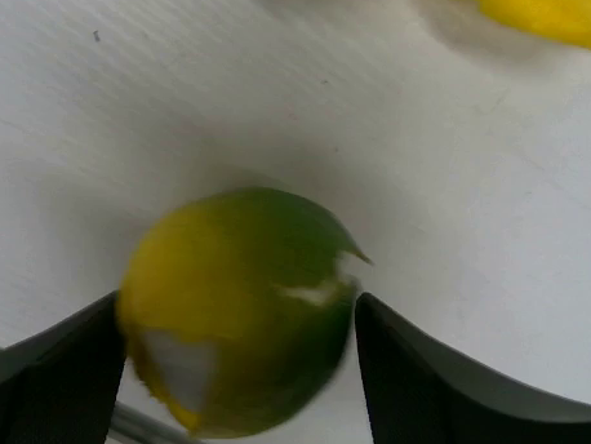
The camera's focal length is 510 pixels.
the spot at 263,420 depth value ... 12 centimetres
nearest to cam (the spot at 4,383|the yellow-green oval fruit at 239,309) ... the spot at 4,383
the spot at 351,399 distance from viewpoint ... 20 centimetres
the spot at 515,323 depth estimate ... 18 centimetres
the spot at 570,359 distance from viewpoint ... 19 centimetres
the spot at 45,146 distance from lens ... 15 centimetres
